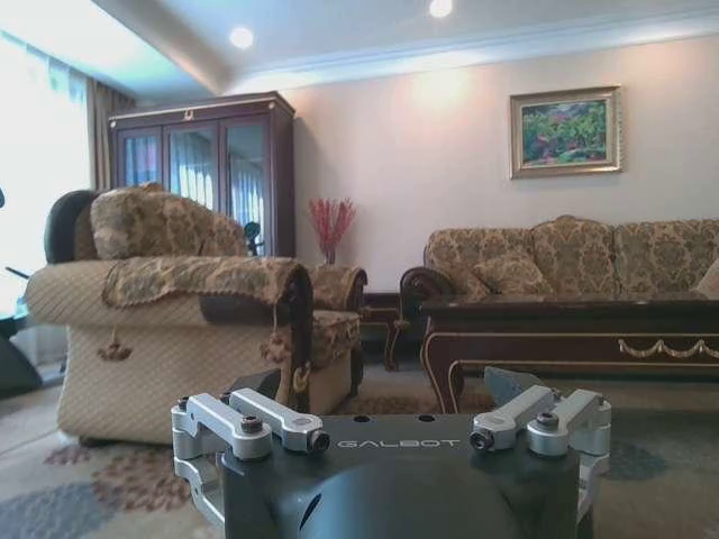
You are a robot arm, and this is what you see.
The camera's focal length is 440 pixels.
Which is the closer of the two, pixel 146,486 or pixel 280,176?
pixel 146,486
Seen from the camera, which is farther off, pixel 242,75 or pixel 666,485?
pixel 242,75
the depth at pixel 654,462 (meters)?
about 1.35 m
